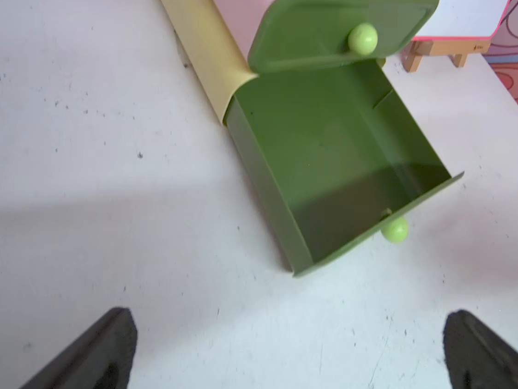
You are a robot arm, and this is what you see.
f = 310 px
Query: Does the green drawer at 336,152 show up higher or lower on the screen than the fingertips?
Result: higher
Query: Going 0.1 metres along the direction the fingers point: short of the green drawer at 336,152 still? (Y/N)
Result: Y
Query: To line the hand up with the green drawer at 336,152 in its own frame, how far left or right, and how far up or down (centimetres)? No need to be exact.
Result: 4 centimetres to the right, 6 centimetres down
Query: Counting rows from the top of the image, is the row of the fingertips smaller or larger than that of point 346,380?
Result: smaller
